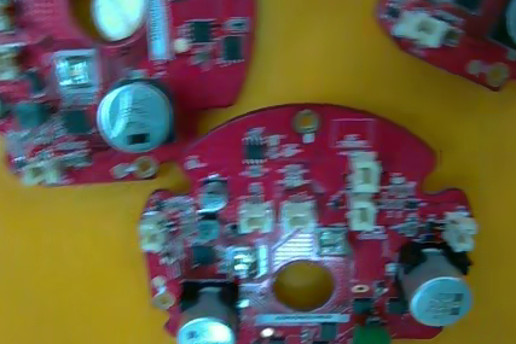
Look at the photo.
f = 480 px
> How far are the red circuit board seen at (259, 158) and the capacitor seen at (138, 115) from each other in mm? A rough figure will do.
32
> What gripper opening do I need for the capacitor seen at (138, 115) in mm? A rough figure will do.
17
